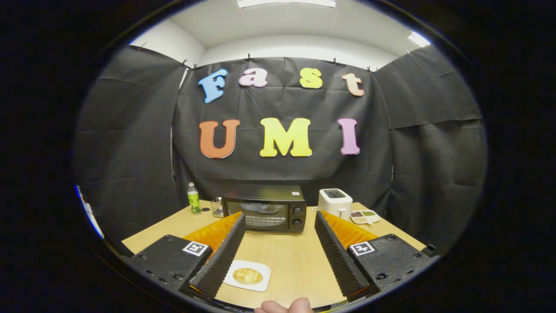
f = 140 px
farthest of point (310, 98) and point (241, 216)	point (310, 98)
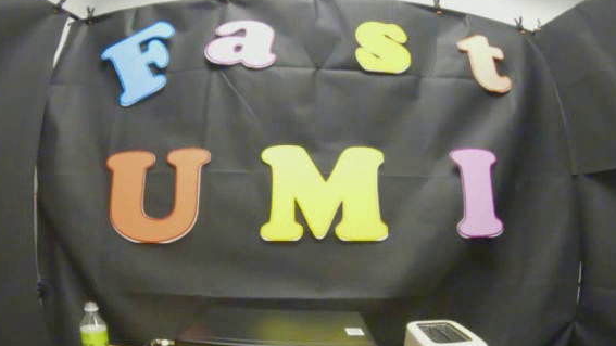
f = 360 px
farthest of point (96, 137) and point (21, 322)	point (96, 137)
